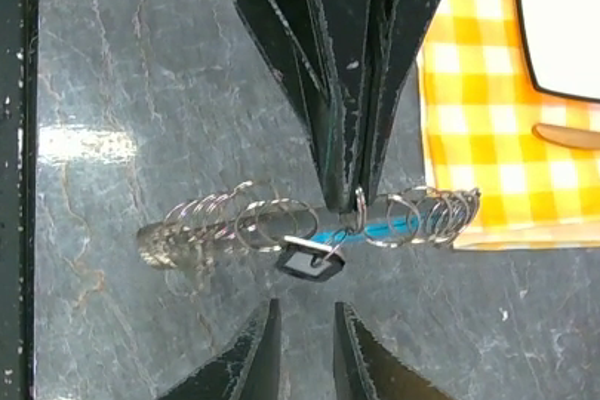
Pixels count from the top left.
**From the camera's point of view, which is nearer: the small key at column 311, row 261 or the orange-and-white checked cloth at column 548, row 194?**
the small key

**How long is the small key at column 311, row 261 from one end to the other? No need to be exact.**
approximately 22 millimetres

